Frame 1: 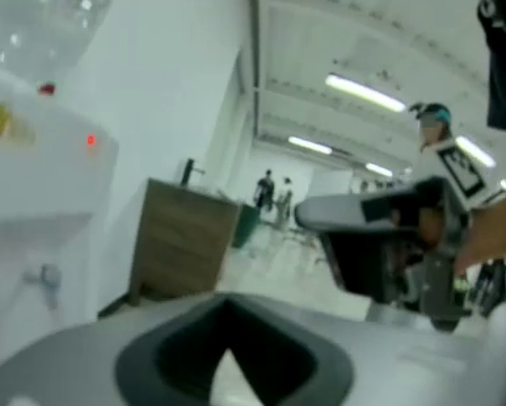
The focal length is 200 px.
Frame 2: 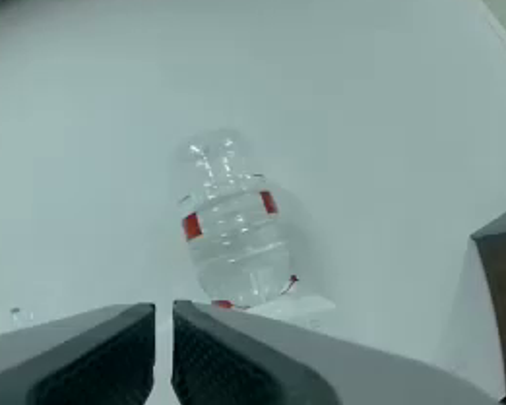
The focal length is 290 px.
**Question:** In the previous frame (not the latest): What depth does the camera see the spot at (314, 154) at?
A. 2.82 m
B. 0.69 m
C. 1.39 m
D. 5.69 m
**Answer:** D

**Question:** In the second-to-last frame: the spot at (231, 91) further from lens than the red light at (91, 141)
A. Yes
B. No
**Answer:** A

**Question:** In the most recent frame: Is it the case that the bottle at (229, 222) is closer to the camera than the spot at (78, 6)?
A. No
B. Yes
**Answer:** B

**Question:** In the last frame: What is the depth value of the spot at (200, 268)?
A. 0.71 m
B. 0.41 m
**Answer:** A

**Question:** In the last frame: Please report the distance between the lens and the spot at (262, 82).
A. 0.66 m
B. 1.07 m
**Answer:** B

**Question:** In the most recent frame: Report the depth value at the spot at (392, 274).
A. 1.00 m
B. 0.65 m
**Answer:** A

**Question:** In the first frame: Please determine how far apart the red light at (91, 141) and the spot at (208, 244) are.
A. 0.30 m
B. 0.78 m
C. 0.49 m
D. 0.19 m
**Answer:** B

